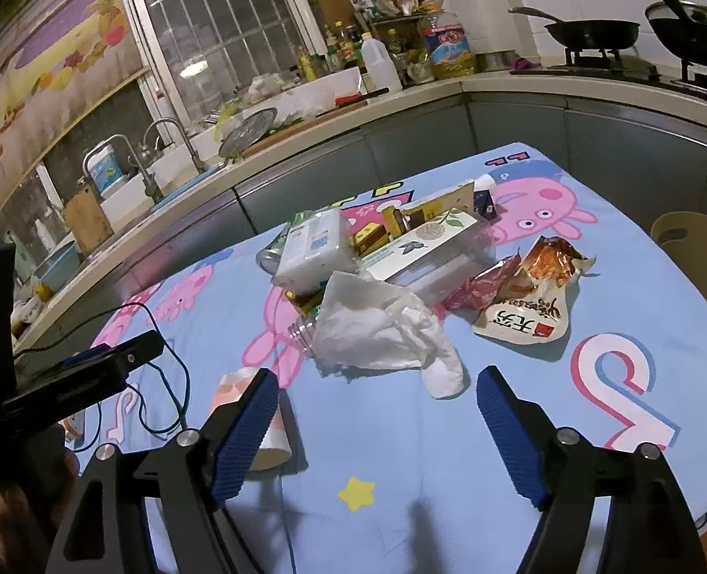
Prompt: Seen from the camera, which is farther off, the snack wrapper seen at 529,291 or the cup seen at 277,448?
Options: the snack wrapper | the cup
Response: the snack wrapper

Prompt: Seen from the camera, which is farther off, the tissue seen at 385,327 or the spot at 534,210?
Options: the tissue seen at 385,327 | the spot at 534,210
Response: the spot at 534,210

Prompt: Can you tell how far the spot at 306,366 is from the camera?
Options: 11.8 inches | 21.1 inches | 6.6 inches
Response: 11.8 inches

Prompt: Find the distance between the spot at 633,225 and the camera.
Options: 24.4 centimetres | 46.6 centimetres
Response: 24.4 centimetres

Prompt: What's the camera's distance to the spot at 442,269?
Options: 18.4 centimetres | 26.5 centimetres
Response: 26.5 centimetres

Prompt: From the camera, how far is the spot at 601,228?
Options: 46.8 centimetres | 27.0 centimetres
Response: 27.0 centimetres

